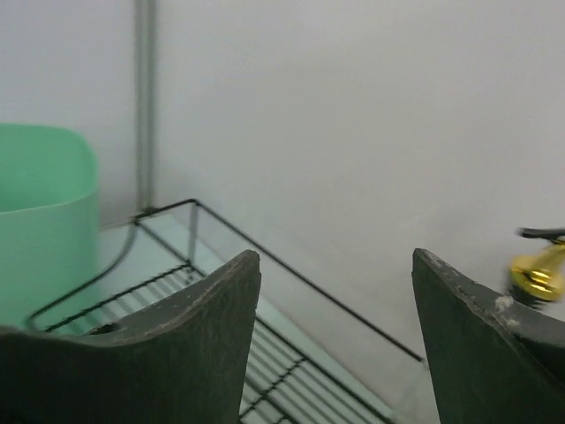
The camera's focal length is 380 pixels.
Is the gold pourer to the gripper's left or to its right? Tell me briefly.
Right, I think.
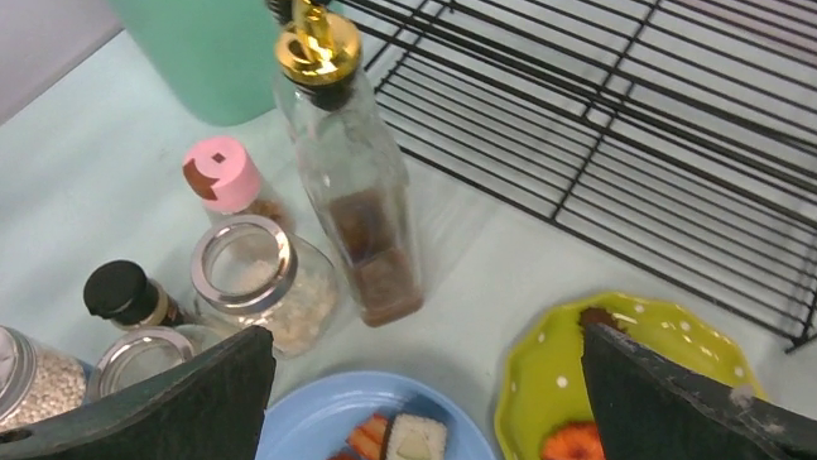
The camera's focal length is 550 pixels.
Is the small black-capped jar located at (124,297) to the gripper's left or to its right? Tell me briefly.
Left, I think.
